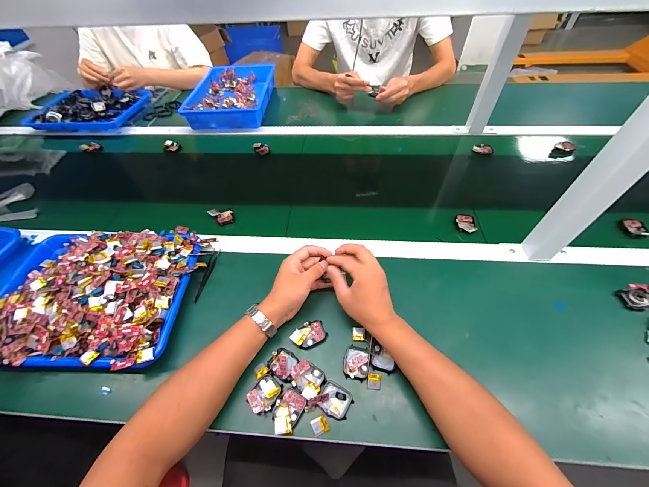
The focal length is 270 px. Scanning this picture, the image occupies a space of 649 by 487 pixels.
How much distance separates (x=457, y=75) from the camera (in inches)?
90.20

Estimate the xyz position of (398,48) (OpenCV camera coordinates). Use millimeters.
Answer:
(260, -685, 956)

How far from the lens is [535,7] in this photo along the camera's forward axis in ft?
0.867

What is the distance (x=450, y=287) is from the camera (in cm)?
47.5

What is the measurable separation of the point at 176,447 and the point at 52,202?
77.3 cm

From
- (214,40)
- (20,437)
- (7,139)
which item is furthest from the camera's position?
(214,40)

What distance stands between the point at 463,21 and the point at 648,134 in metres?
2.420

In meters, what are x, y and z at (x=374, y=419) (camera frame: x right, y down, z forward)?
(0.067, 0.239, 0.371)

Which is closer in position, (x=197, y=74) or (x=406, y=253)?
(x=406, y=253)

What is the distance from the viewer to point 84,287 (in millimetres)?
430

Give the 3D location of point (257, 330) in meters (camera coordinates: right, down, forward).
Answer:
(-0.098, 0.126, 0.397)

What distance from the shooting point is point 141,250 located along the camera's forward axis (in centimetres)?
49.2

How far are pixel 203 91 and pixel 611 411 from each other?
1197mm

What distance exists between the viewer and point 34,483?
1.587 feet

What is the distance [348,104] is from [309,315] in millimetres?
852

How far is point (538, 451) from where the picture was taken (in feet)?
0.947

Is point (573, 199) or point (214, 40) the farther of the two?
point (214, 40)

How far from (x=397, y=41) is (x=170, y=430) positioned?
118.8 centimetres

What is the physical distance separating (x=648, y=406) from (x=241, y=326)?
56.2cm

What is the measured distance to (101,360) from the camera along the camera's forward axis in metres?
0.400

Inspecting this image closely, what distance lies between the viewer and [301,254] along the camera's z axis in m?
0.451

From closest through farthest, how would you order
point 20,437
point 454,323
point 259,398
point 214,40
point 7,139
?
point 259,398 → point 454,323 → point 20,437 → point 7,139 → point 214,40

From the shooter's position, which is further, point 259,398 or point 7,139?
point 7,139
